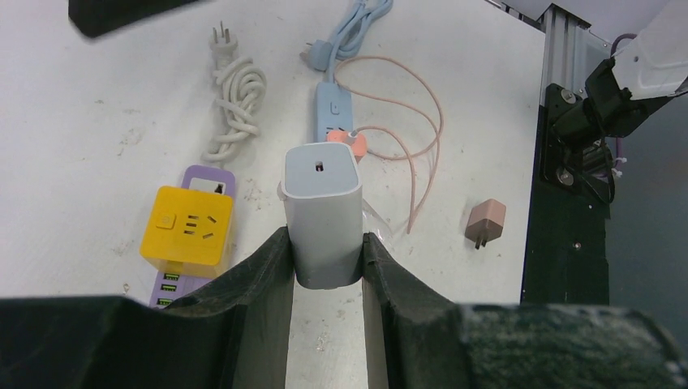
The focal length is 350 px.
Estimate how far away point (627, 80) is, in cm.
40.6
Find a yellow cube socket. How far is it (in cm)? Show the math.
Position in the image: (185, 243)
Edge pixels: (181, 273), (194, 190)
Span in the image = sqrt((194 - 181)^2 + (273 - 190)^2) = 84 px
Physical span: about 6.9 cm
Distance from the camera = focal length * physical span / span in the image = 350 * 6.9 / 84 = 28.8 cm
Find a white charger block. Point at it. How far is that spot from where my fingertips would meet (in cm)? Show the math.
Where the fingertips would meet: pixel (329, 238), depth: about 14.9 cm
White charger block: pixel (321, 186), depth: about 11.4 cm
Forward = object depth - fingertip depth = 11.4 - 14.9 = -3.5 cm
Right of the fingertips: about -0.1 cm
Down from the fingertips: about -2.1 cm
Straight-line distance = sqrt(forward^2 + right^2 + down^2) = sqrt((-3.5)^2 + (-0.1)^2 + (-2.1)^2) = 4.1 cm
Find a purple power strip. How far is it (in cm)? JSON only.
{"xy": [175, 285], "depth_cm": 30.5}
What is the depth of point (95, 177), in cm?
35.1
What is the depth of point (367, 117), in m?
0.470
